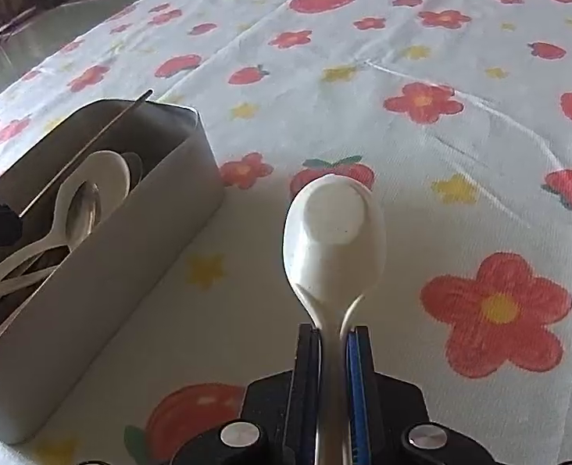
[request] Which is closer: the spot at pixel (32, 3), the spot at pixel (399, 27)?
[reply] spot at pixel (399, 27)
[request] Quick one: depth of the spot at pixel (195, 205) (meters)? Just the number.
[reply] 0.266
[request] So how far away from us is the spot at pixel (92, 395) in this picture (meters)? Just the number.
[reply] 0.210
[request] What's the depth to the spot at pixel (377, 169) (meters)? Just the number.
[reply] 0.283
[request] Which is farther away in this picture, the spot at pixel (86, 268) or the spot at pixel (510, 141)?
[reply] spot at pixel (510, 141)
[request] If you measured straight from the spot at pixel (86, 268) to the spot at pixel (399, 27) with a ruler, what would you get (meters)? Just the number.
[reply] 0.369
[request] Measure how far the spot at pixel (32, 3) and the spot at pixel (92, 395) are from each other. Measure in meters. Just the number.
[reply] 1.877
